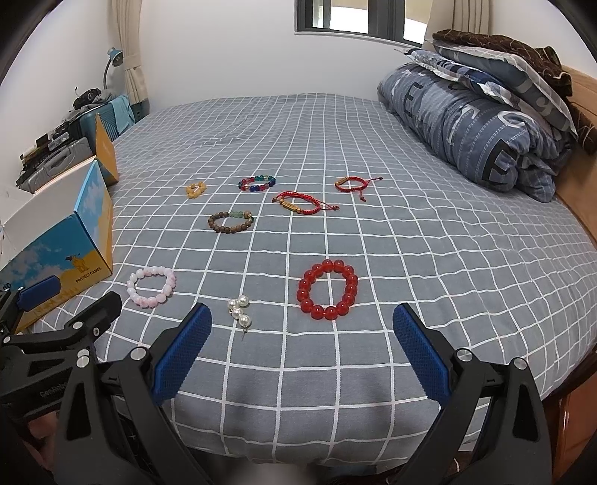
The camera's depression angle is 42 degrees.
